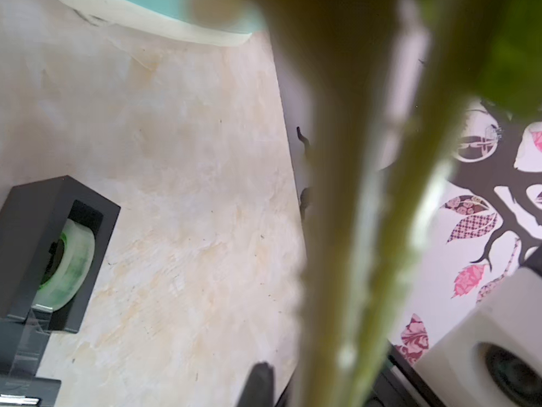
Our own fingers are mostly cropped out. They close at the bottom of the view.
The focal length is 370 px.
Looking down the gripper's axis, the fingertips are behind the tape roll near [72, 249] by 105 millimetres.
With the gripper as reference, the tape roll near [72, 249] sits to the left.
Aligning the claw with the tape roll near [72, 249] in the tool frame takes 120 millimetres to the left and 40 millimetres down.
